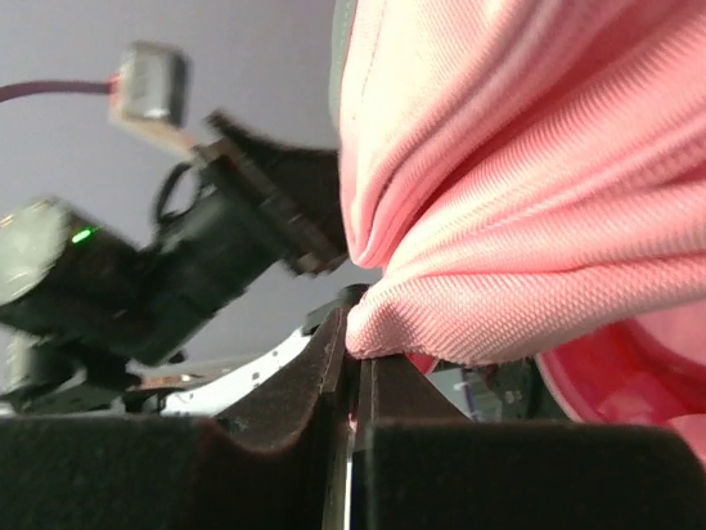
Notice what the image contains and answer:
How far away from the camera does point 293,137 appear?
679 mm

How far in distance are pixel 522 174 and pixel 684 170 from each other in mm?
24

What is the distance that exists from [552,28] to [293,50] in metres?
0.59

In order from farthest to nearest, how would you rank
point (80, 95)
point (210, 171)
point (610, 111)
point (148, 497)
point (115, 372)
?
1. point (80, 95)
2. point (115, 372)
3. point (210, 171)
4. point (610, 111)
5. point (148, 497)

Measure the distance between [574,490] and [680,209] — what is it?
0.07 m

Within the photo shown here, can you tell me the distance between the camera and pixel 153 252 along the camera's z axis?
31.7cm

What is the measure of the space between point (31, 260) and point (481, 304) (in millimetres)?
241

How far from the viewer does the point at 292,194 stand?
294 millimetres

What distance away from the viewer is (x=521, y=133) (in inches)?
3.73

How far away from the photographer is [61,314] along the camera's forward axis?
283 millimetres

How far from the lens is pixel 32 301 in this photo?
0.879 ft

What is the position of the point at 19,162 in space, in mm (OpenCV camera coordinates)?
(-369, -114, 631)

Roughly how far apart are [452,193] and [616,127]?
30 mm

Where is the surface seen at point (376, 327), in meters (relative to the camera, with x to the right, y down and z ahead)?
(0.005, 0.012, 0.107)

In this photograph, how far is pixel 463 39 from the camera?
0.289 feet

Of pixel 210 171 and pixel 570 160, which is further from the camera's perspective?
pixel 210 171

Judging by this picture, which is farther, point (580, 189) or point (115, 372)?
point (115, 372)

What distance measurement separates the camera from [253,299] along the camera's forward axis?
77.6 cm

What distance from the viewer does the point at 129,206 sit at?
2.229ft

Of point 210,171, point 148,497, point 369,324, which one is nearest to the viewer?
point 148,497

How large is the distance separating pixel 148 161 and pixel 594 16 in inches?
25.39

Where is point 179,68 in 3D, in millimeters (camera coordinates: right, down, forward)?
(-97, -110, 314)

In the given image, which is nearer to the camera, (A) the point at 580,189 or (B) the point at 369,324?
(A) the point at 580,189
